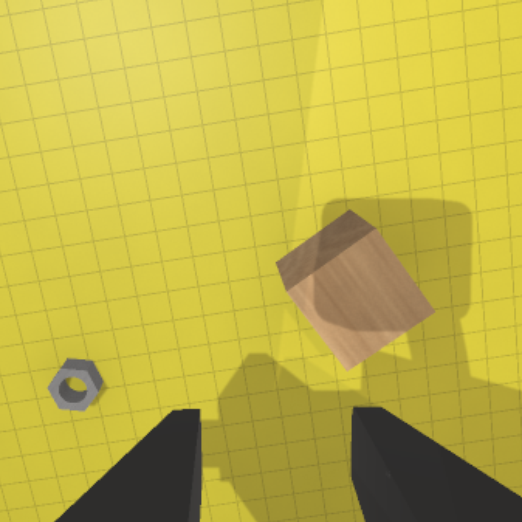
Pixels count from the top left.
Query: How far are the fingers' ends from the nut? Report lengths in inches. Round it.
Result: 4 inches.
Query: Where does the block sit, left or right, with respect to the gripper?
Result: Right.
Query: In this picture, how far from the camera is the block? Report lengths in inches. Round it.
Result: 6 inches.
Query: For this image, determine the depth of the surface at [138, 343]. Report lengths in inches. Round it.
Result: 8 inches.
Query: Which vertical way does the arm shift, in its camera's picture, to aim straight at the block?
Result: Up.
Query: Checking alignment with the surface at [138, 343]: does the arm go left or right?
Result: Left.
